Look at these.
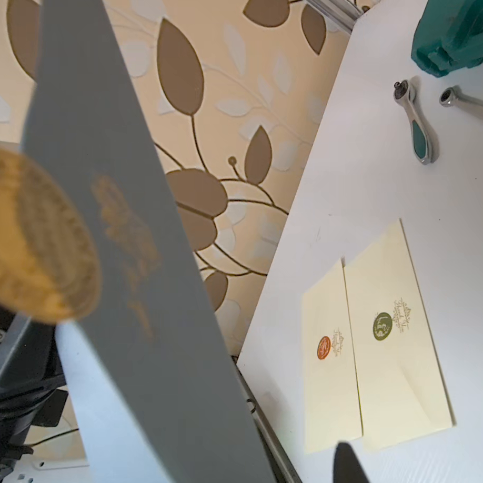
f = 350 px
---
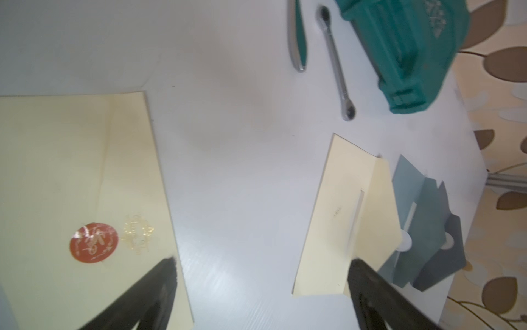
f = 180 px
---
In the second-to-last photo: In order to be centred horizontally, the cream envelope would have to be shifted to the left.
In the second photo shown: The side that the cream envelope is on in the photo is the right.
